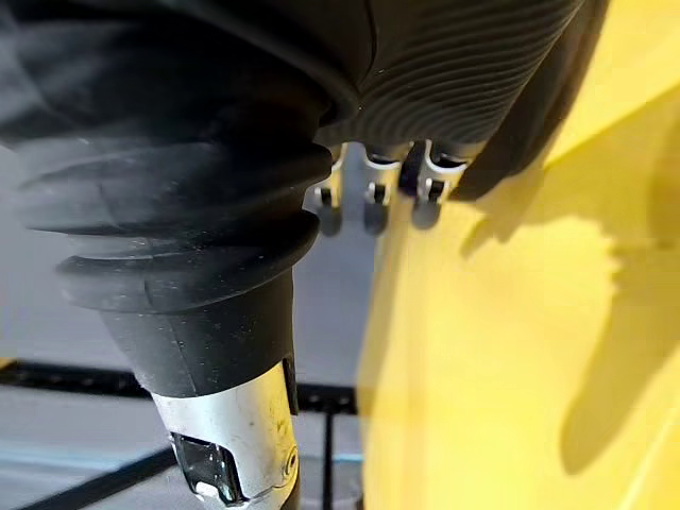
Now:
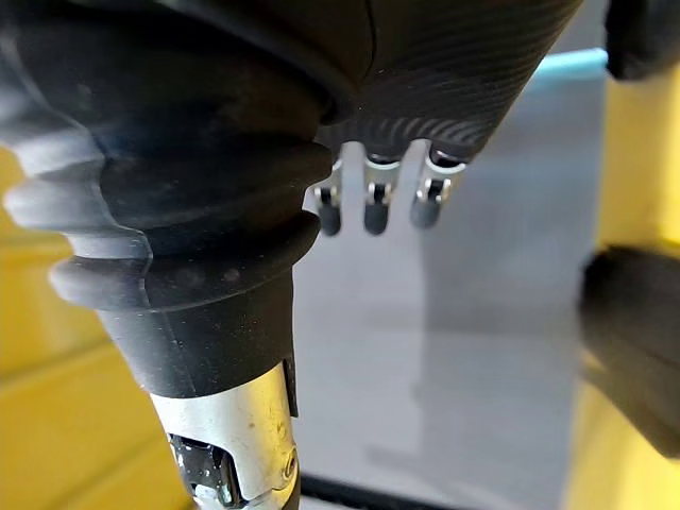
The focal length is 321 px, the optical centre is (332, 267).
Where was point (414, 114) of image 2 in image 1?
on the gripper
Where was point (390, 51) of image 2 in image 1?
on the gripper
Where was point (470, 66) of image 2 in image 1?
on the gripper
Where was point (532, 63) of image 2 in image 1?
on the gripper
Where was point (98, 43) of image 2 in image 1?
on the gripper
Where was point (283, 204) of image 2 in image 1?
on the gripper
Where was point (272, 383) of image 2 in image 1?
on the gripper
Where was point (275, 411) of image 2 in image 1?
on the gripper
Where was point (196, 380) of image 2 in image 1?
on the gripper
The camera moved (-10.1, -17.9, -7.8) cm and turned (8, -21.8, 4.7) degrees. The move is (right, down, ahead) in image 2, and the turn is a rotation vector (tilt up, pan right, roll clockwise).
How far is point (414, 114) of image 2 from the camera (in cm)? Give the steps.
Same point in image 1: it moves with the camera, so can't triangulate
Depth by eye ~ 8.7 cm
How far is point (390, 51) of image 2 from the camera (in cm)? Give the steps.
Same point in image 1: it moves with the camera, so can't triangulate
Depth by eye ~ 6.4 cm
